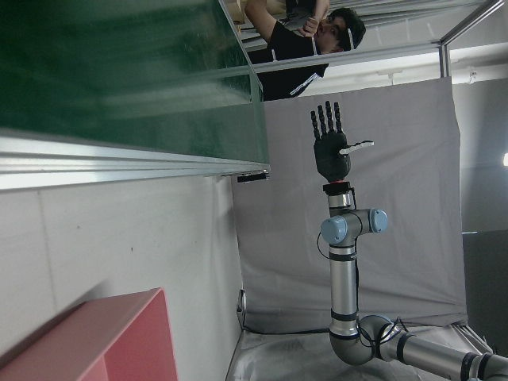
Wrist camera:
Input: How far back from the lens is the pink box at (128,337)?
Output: 509 mm
